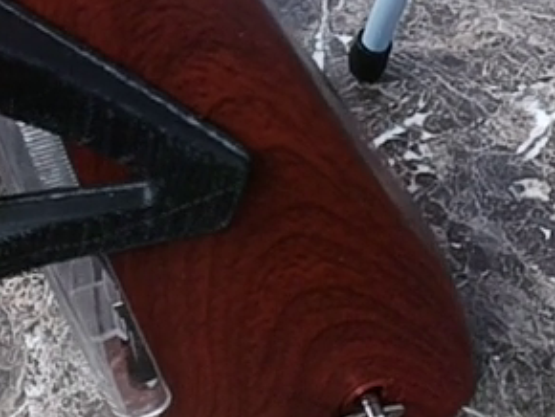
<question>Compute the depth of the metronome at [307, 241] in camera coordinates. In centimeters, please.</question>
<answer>13.8 cm</answer>
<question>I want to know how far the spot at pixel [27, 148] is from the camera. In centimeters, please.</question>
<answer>12.2 cm</answer>
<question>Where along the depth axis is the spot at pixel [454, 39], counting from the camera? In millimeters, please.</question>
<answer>326 mm</answer>
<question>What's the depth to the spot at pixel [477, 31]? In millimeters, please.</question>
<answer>326 mm</answer>
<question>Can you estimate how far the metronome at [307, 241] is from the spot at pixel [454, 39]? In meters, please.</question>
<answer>0.228 m</answer>
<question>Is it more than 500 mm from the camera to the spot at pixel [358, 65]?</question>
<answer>no</answer>
